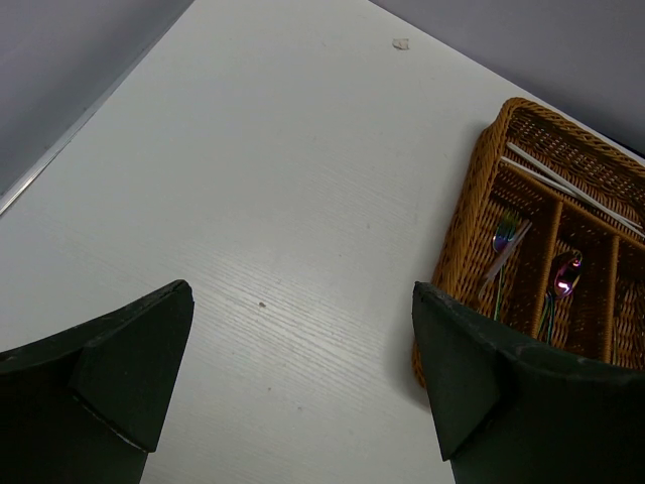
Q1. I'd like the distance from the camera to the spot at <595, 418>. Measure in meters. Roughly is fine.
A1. It's 0.05 meters away.

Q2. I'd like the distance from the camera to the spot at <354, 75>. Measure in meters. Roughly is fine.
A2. It's 0.53 meters away.

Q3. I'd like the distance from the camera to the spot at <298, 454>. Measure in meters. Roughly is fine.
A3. It's 0.36 meters away.

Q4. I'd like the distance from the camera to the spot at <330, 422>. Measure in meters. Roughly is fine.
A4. It's 0.37 meters away.

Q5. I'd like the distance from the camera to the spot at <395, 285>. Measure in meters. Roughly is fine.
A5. It's 0.44 meters away.

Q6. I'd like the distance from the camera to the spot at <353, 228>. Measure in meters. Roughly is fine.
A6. It's 0.45 meters away.

